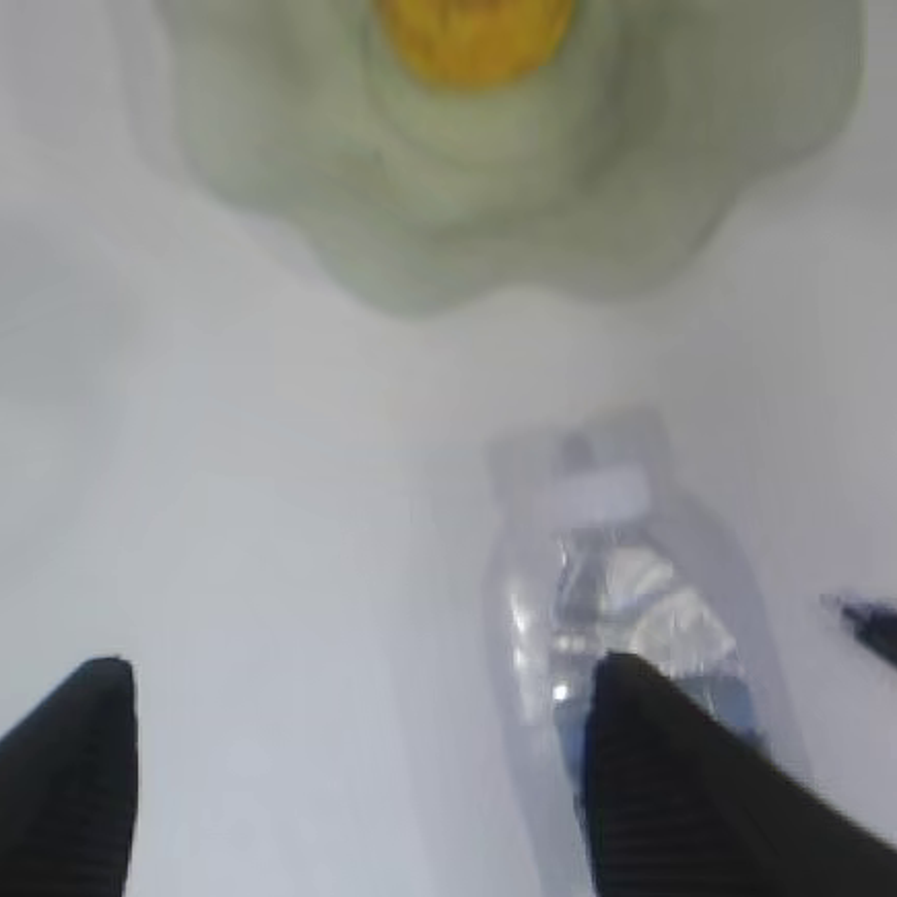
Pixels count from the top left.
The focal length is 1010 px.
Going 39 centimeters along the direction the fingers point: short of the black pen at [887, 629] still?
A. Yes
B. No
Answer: B. No
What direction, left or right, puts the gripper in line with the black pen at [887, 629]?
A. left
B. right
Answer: B. right
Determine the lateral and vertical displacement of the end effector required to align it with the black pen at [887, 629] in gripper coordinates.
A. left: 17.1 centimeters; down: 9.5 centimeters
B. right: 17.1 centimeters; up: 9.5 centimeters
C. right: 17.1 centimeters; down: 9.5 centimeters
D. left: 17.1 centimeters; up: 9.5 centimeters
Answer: C. right: 17.1 centimeters; down: 9.5 centimeters
